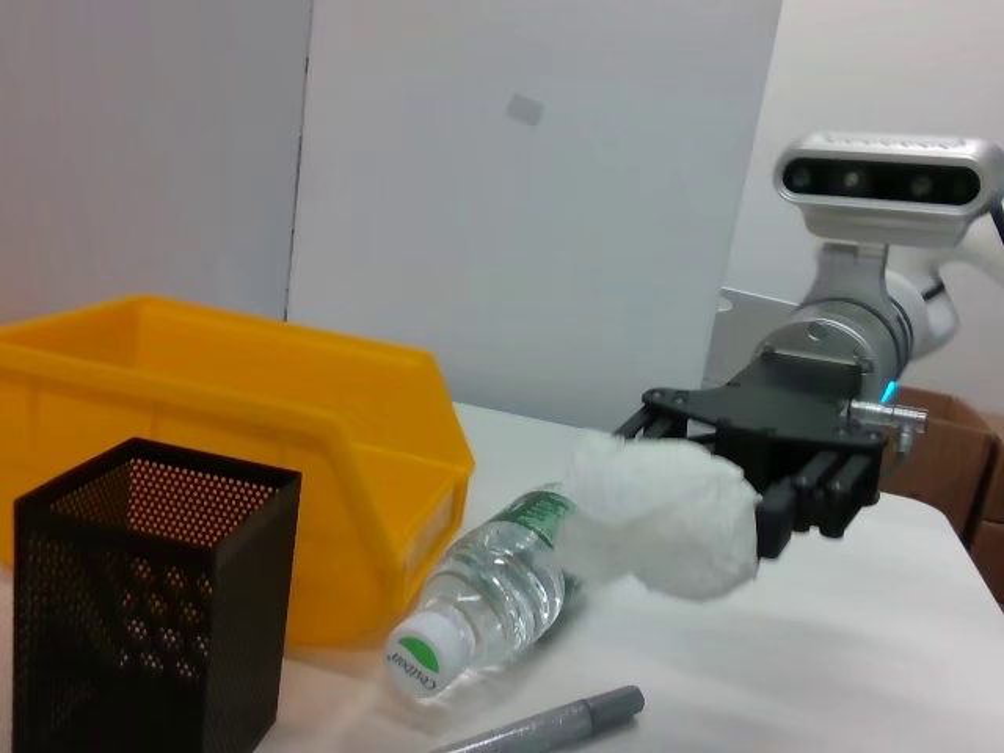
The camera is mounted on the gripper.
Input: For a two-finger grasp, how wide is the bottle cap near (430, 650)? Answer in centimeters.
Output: Best guess: 3.4 centimeters.
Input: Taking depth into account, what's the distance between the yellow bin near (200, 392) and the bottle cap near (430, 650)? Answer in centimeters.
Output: Around 15.0 centimeters, point to point.
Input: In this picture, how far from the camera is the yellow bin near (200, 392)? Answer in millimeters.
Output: Estimated at 421 millimeters.
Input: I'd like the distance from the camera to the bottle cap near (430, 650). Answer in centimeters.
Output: About 39.5 centimeters.
